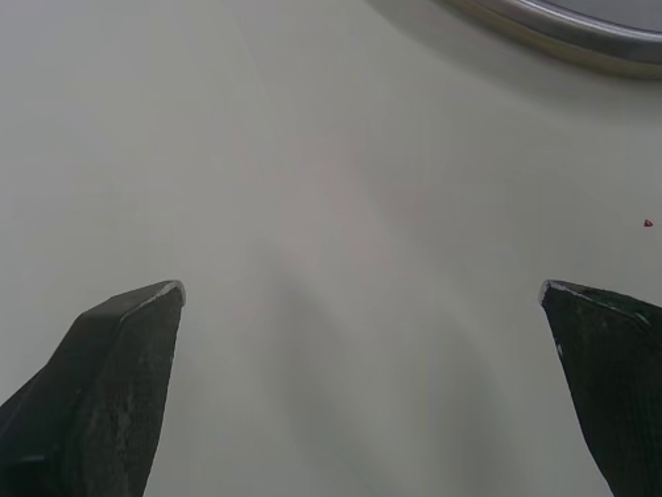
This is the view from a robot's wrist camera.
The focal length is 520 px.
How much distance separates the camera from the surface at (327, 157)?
I'd say 15.3 cm.
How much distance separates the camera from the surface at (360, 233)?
I'd say 14.6 cm.
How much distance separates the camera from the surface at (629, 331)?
I'd say 7.5 cm.
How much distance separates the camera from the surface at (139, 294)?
I'd say 8.7 cm.
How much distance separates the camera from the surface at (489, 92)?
I'd say 14.8 cm.
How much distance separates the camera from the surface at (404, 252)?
I'd say 14.2 cm.
